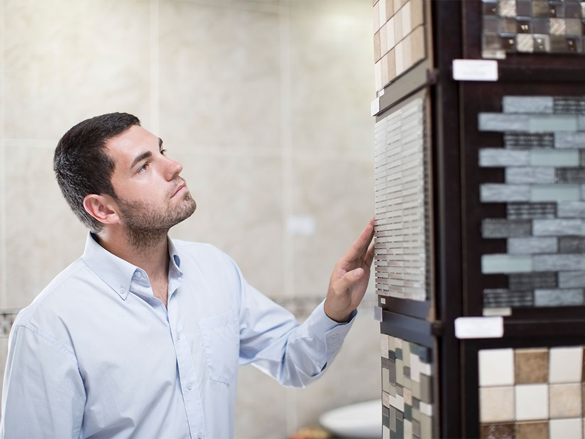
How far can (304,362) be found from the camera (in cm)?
153

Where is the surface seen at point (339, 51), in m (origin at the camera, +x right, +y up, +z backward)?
(0.25, 0.90, -3.02)

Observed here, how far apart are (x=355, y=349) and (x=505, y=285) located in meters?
2.20

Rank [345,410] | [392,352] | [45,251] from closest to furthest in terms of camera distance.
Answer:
[392,352] < [45,251] < [345,410]

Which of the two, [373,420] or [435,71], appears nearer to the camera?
[435,71]

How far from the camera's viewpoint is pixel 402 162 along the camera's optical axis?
0.98m

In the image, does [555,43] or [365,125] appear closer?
[555,43]

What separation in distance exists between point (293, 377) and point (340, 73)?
1.91 metres

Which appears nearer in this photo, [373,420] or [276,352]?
[276,352]

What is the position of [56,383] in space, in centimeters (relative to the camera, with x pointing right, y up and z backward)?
(-52, -36, -126)

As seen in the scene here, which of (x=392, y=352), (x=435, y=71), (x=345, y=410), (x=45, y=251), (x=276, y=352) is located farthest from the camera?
(x=345, y=410)

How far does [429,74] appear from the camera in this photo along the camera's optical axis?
33.9 inches

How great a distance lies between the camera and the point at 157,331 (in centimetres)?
141

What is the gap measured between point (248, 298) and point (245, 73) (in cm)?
147

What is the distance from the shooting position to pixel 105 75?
8.29 feet

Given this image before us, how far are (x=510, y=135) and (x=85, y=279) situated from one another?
3.47 ft

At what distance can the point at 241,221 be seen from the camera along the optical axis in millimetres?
2777

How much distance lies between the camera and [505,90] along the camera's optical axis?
2.89 feet

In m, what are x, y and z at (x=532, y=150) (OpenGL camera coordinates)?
(0.38, 0.11, -0.88)

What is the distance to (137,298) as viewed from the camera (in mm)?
1431

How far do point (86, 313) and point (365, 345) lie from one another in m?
1.94

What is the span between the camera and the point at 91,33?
8.25 ft

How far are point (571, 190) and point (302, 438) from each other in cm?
220
